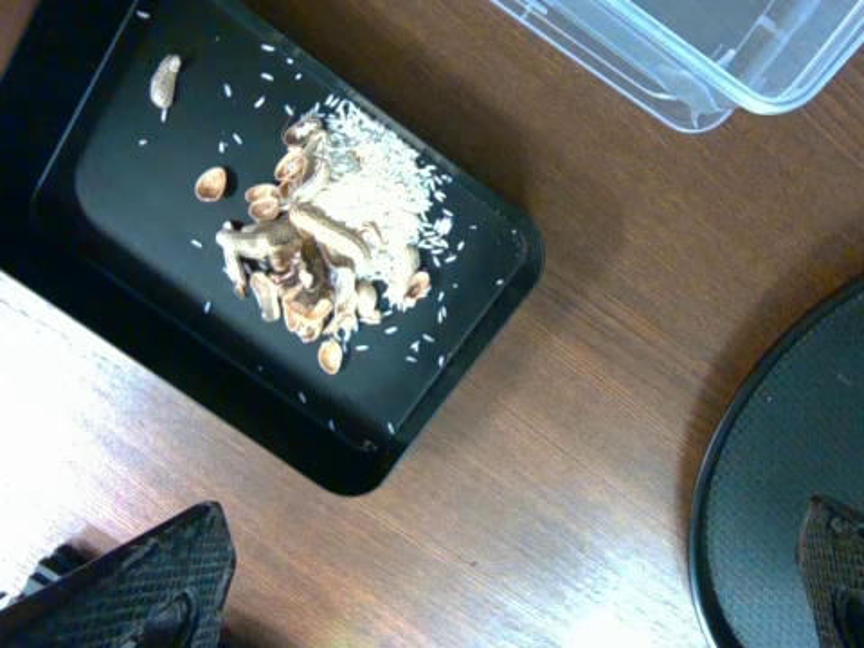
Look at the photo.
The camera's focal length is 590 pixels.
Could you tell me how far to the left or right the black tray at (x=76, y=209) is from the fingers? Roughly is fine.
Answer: left 26 cm
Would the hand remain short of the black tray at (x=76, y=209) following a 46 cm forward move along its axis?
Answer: no
